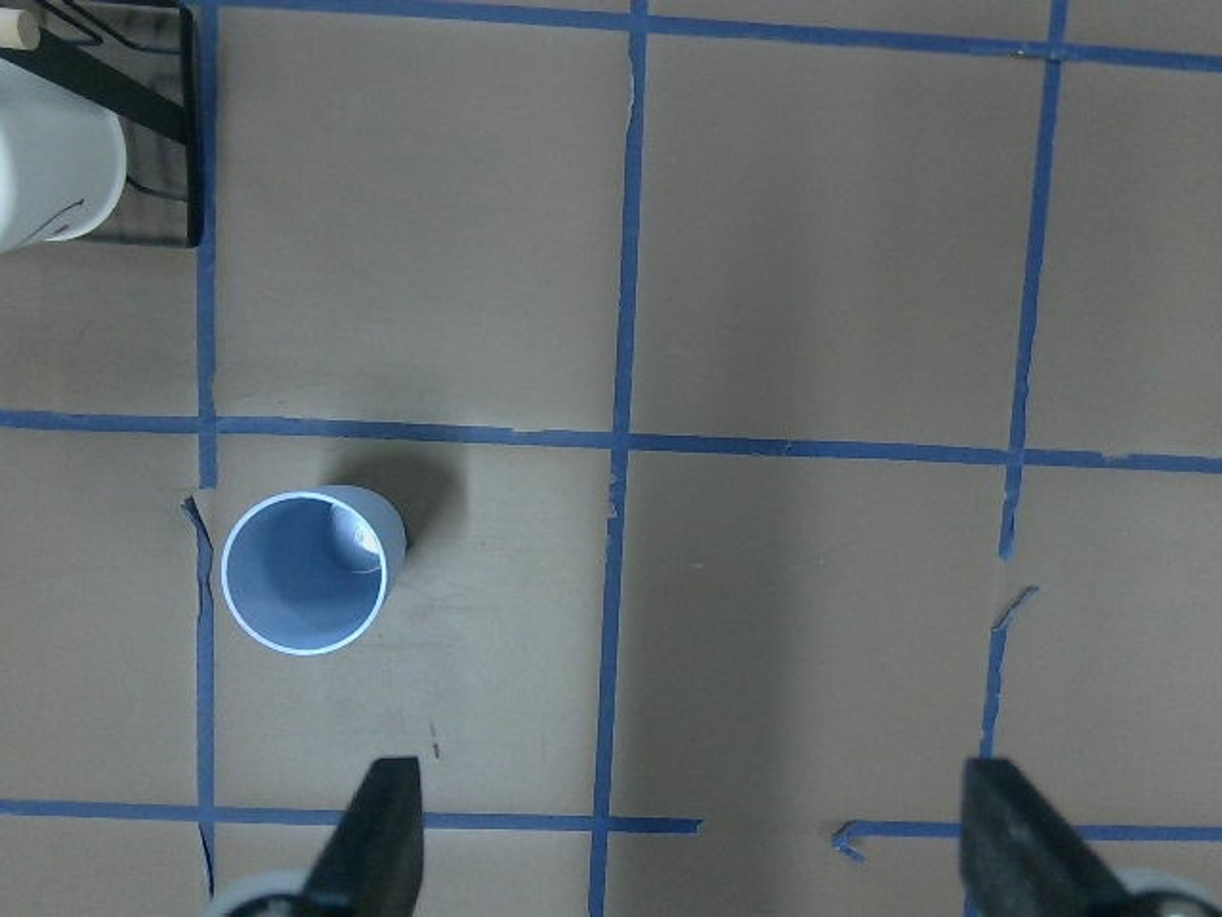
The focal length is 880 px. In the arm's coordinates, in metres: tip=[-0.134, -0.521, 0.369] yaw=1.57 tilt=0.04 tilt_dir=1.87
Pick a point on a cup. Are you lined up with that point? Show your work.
Cup: at (312, 562)
Where the gripper would land: (614, 499)
Offset right in the picture ~ -0.176 m
Offset up in the picture ~ -0.032 m
Picture right, in the arm's axes = (cos(yaw), sin(yaw)) = (cos(1.57), sin(1.57)) = (0.001, 1.000)
Picture up, in the arm's axes = (-sin(yaw), cos(yaw)) = (-1.000, 0.001)
Move = offset right * picture right + offset up * picture up = -0.176 * (0.001, 1.000) + (-0.032) * (-1.000, 0.001) = (0.032, -0.176) m
Goal = tip + move = (-0.134, -0.521) + (0.032, -0.176) = (-0.102, -0.697) m
Length of the move = sqrt(0.032**2 + (-0.176)**2) = 0.179 m
Lined up (within 0.02 m)? 0.179 >= 0.02, so no
